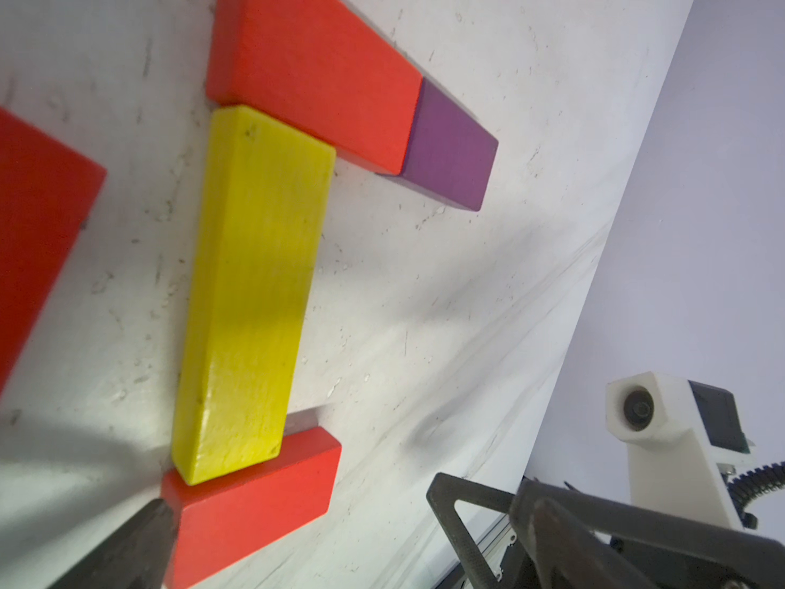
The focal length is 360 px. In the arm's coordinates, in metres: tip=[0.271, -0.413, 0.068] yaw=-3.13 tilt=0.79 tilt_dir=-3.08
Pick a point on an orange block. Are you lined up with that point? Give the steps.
Orange block: at (301, 63)
Going straight down, the gripper lands at: (281, 450)
Gap right in the picture ≈ 0.014 m
Gap up in the picture ≈ 0.101 m
Picture right, in the arm's axes = (cos(yaw), sin(yaw)) = (cos(-3.13), sin(-3.13)) = (-1.000, -0.012)
Picture up, in the arm's axes = (-sin(yaw), cos(yaw)) = (0.012, -1.000)
Move = gap right · picture right + gap up · picture up = 0.014 · (-1.000, -0.012) + 0.101 · (0.012, -1.000) = (-0.013, -0.101) m
Target = tip + move = (0.271, -0.413) + (-0.013, -0.101) = (0.258, -0.514) m
Distance to move = √((-0.013)² + (-0.101)²) = 0.102 m
Lined up (within 0.02 m)? 0.102 ≥ 0.02, so no
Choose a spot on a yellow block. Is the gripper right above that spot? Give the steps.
Yellow block: at (269, 165)
Going straight down, the gripper lands at: (281, 450)
Gap right in the picture ≈ 0.004 m
Gap up in the picture ≈ 0.081 m
Picture right, in the arm's axes = (cos(yaw), sin(yaw)) = (cos(-3.13), sin(-3.13)) = (-1.000, -0.012)
Picture up, in the arm's axes = (-sin(yaw), cos(yaw)) = (0.012, -1.000)
Move = gap right · picture right + gap up · picture up = 0.004 · (-1.000, -0.012) + 0.081 · (0.012, -1.000) = (-0.003, -0.081) m
Target = tip + move = (0.271, -0.413) + (-0.003, -0.081) = (0.268, -0.494) m
Distance to move = √((-0.003)² + (-0.081)²) = 0.081 m
Lined up (within 0.02 m)? 0.081 ≥ 0.02, so no
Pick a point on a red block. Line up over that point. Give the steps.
Red block: at (244, 509)
Going straight down, the gripper lands at: (281, 450)
Gap right in the picture ≈ -0.015 m
Gap up in the picture ≈ -0.012 m
Picture right, in the arm's axes = (cos(yaw), sin(yaw)) = (cos(-3.13), sin(-3.13)) = (-1.000, -0.012)
Picture up, in the arm's axes = (-sin(yaw), cos(yaw)) = (0.012, -1.000)
Move = gap right · picture right + gap up · picture up = -0.015 · (-1.000, -0.012) + (-0.012) · (0.012, -1.000) = (0.015, 0.012) m
Target = tip + move = (0.271, -0.413) + (0.015, 0.012) = (0.286, -0.401) m
Distance to move = √(0.015² + 0.012²) = 0.019 m
Lined up already (within 0.02 m)? 0.019 < 0.02, so yes
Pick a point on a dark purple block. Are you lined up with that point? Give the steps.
Dark purple block: at (451, 150)
Going straight down, the gripper lands at: (281, 450)
Gap right in the picture ≈ 0.081 m
Gap up in the picture ≈ 0.082 m
Picture right, in the arm's axes = (cos(yaw), sin(yaw)) = (cos(-3.13), sin(-3.13)) = (-1.000, -0.012)
Picture up, in the arm's axes = (-sin(yaw), cos(yaw)) = (0.012, -1.000)
Move = gap right · picture right + gap up · picture up = 0.081 · (-1.000, -0.012) + 0.082 · (0.012, -1.000) = (-0.080, -0.083) m
Target = tip + move = (0.271, -0.413) + (-0.080, -0.083) = (0.191, -0.496) m
Distance to move = √((-0.080)² + (-0.083)²) = 0.115 m
Lined up (within 0.02 m)? 0.115 ≥ 0.02, so no
